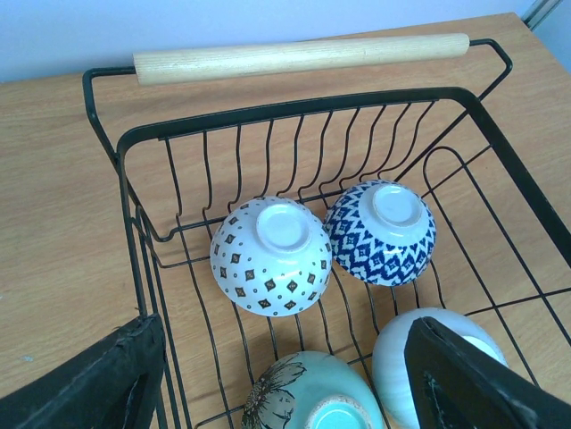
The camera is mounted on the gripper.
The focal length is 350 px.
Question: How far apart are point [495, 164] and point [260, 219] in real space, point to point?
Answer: About 39.6 cm

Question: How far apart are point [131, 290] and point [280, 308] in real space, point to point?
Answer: About 14.7 cm

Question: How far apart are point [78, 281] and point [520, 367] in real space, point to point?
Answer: About 46.6 cm

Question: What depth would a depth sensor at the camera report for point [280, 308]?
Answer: About 29.9 cm

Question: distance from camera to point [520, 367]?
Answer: About 37.8 cm

